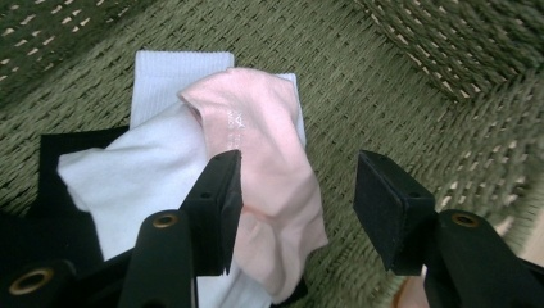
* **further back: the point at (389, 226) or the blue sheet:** no blue sheet in this image
